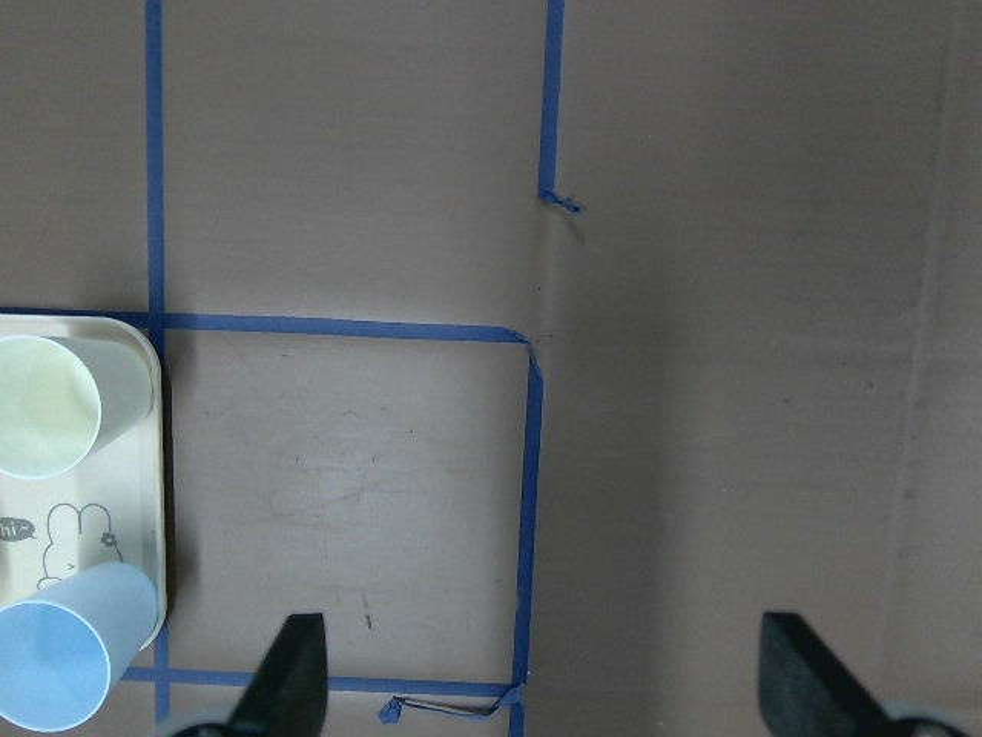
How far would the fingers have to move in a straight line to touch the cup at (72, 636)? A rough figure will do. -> 42 centimetres
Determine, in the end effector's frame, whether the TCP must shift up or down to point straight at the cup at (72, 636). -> down
